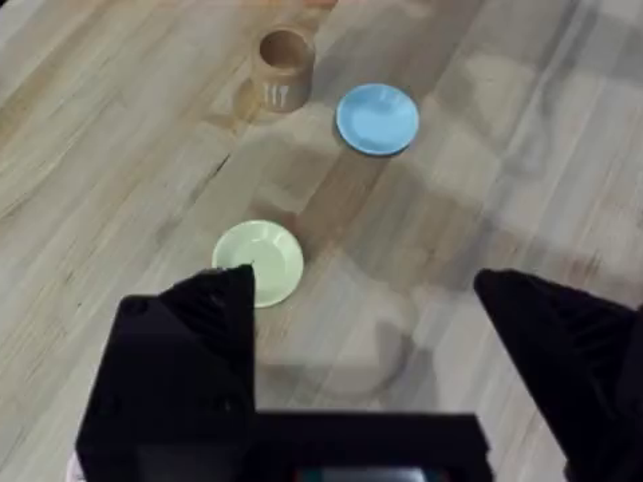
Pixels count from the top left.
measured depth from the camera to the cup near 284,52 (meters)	0.471
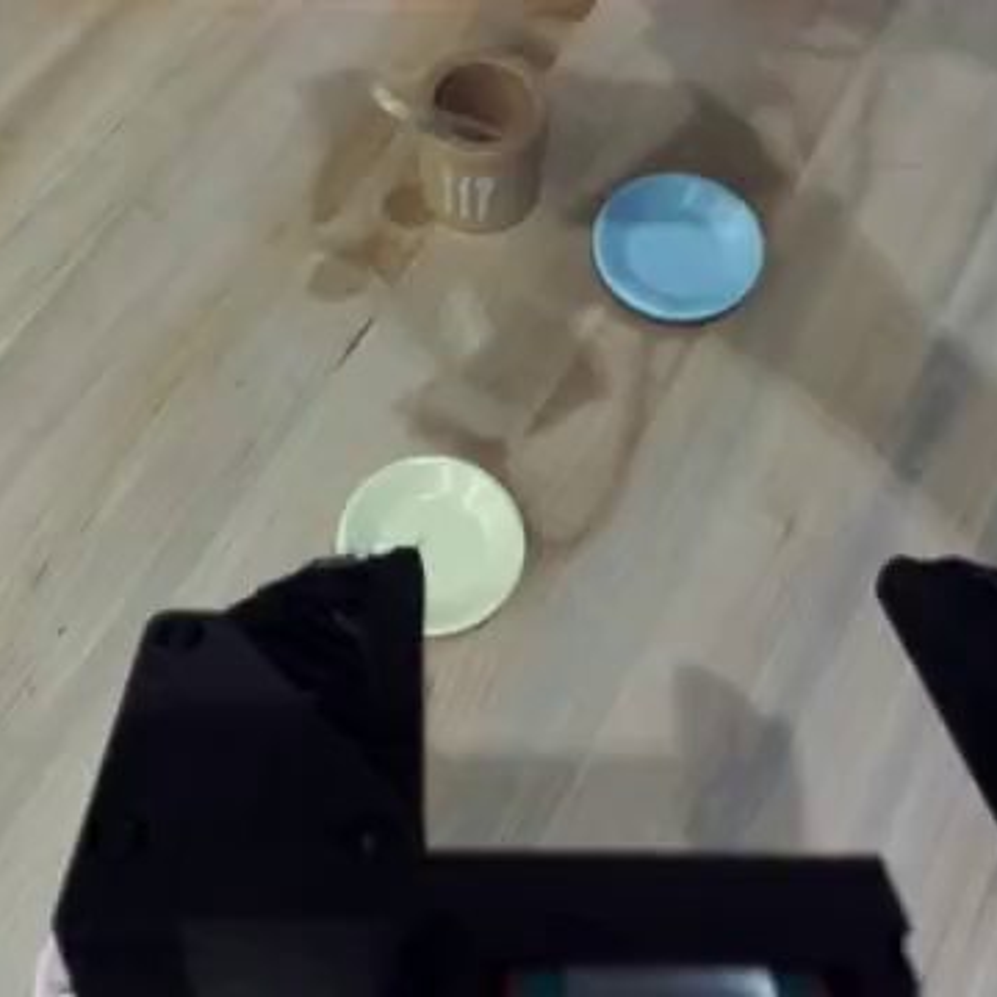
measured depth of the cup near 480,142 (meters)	0.439
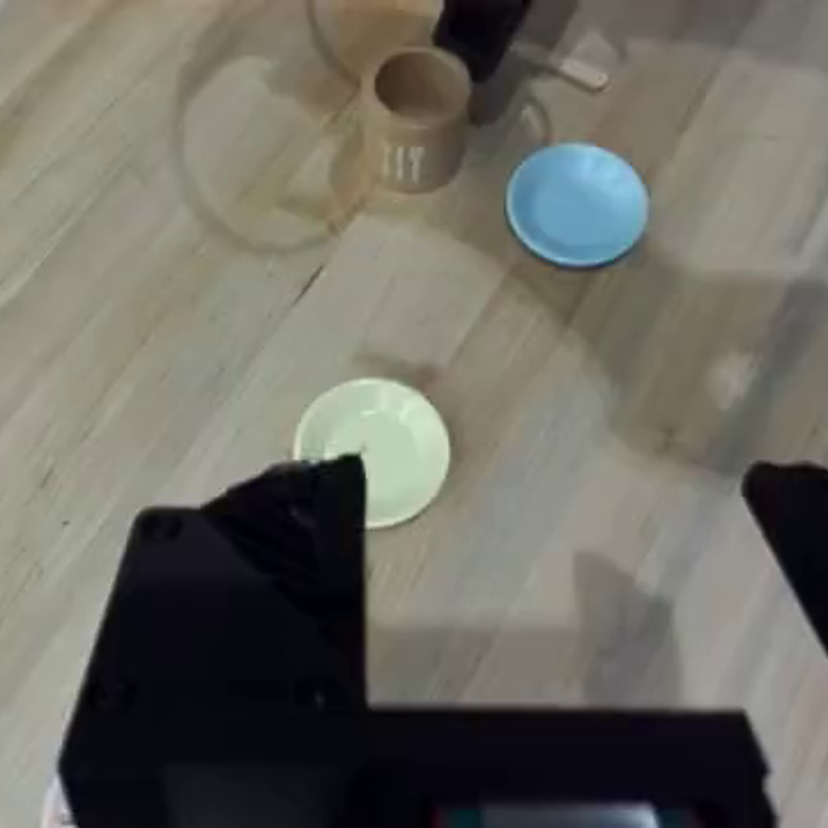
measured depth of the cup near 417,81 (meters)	0.466
